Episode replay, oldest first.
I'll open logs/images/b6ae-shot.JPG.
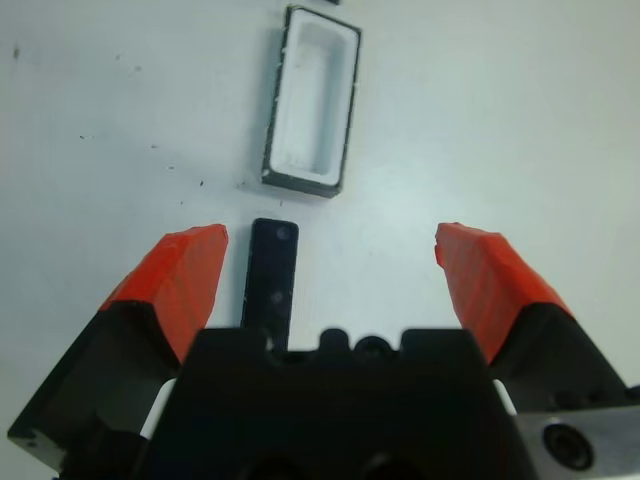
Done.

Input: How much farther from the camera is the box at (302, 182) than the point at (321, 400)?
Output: around 5.0 inches
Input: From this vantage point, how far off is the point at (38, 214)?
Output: around 5.9 inches
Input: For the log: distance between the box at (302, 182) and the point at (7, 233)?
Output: around 6.0 inches
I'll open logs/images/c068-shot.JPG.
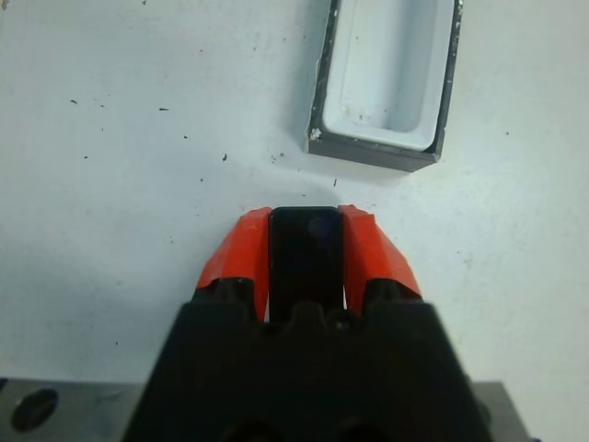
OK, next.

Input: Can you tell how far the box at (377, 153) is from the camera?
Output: around 4.0 inches
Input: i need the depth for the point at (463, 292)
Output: around 4.8 inches
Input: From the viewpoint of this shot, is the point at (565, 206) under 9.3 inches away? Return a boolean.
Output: true
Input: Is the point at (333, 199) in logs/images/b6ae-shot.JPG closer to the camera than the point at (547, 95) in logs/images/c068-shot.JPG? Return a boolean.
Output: false
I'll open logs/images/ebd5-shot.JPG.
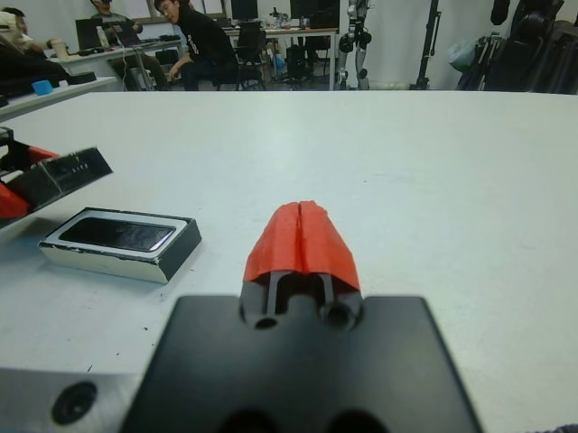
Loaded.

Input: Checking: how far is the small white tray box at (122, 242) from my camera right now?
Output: around 7.4 inches
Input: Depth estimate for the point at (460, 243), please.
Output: around 8.0 inches
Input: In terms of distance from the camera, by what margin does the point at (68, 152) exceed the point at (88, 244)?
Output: around 8.8 inches
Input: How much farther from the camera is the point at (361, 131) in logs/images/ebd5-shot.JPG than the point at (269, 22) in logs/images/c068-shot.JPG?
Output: 12.4 inches
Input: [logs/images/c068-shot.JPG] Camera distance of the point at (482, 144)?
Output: around 4.8 inches
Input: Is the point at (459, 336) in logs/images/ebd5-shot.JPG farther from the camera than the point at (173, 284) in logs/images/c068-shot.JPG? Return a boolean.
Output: true
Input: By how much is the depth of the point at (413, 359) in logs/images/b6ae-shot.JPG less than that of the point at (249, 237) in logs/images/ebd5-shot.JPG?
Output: 6.4 inches
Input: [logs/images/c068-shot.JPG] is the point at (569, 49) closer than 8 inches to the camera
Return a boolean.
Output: true
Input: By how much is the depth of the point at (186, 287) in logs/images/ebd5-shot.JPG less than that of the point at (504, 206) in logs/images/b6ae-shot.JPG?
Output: 2.7 inches
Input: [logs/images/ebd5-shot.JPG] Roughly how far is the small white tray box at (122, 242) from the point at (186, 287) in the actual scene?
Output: around 2.2 inches
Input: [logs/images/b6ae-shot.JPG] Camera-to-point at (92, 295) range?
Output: around 6.2 inches
